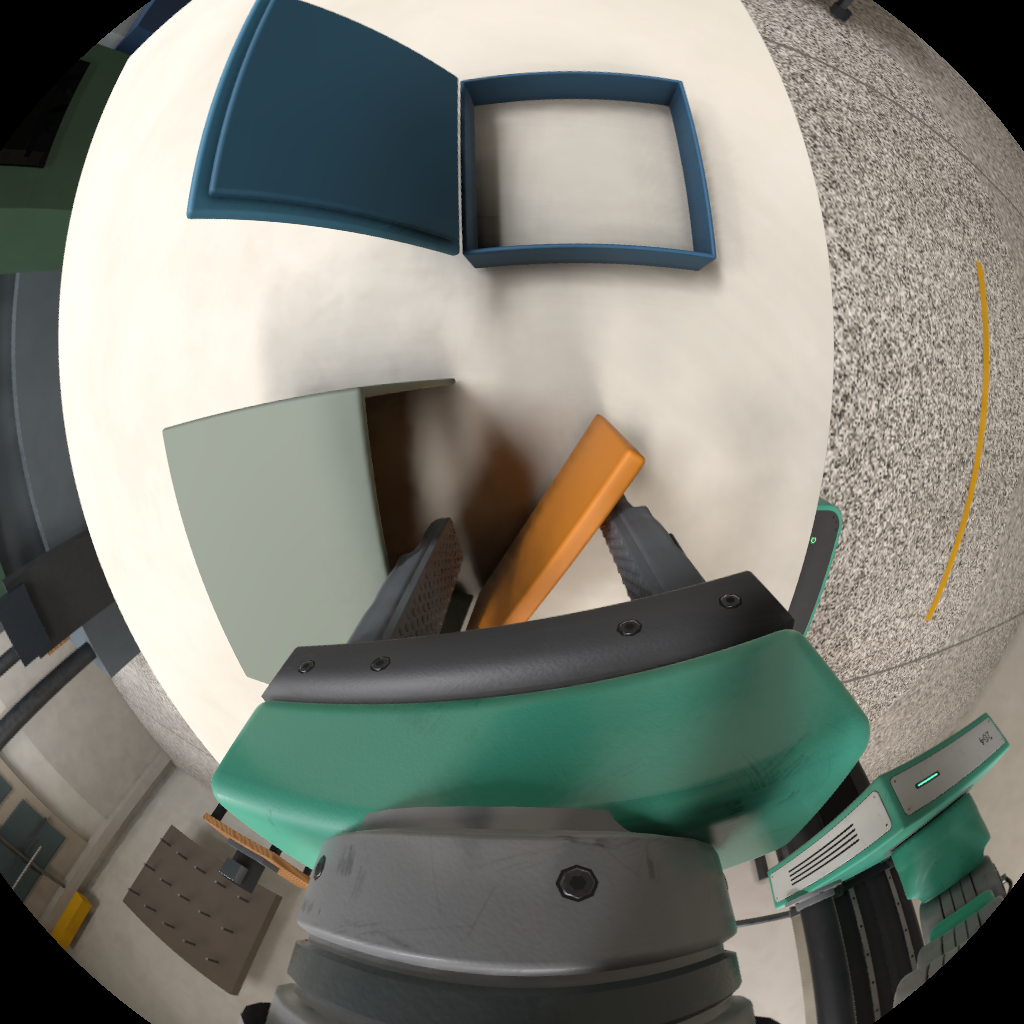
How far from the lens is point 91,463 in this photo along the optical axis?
30.8 cm

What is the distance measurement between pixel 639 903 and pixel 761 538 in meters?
0.27

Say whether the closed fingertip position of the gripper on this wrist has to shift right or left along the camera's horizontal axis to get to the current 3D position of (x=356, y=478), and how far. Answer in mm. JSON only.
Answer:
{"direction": "left", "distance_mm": 62}

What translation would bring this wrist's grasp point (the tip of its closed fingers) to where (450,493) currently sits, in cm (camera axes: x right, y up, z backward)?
(-4.9, 1.8, -6.7)

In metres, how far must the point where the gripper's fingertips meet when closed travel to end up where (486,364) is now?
0.10

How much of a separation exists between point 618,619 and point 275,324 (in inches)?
11.76

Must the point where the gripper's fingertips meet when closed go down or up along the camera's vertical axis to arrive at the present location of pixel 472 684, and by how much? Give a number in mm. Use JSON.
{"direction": "down", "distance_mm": 24}

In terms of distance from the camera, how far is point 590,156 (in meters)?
0.16

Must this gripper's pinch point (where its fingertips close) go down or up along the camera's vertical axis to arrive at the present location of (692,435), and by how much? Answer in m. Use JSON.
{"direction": "up", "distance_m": 0.054}

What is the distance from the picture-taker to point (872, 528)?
0.96 meters

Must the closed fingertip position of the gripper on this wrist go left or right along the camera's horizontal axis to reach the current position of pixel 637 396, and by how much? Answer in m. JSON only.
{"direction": "right", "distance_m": 0.069}

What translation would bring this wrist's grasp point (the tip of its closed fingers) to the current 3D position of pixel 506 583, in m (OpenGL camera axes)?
(-0.010, -0.031, -0.007)

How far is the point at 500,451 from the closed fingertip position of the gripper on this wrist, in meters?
0.07

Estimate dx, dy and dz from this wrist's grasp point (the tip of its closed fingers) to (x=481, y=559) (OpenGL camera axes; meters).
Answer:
(-0.029, -0.028, -0.082)

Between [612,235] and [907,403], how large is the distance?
1.50 metres

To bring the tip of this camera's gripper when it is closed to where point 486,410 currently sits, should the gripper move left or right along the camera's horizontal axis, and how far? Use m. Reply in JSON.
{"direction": "left", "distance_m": 0.023}

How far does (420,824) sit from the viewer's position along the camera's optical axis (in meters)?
0.03

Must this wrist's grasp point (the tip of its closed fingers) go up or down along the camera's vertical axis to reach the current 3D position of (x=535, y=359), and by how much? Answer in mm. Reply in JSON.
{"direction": "up", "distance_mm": 97}

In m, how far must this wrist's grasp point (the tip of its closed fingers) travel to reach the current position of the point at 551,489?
0.05

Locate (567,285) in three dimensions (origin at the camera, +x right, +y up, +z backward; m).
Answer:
(0.033, 0.135, -0.196)
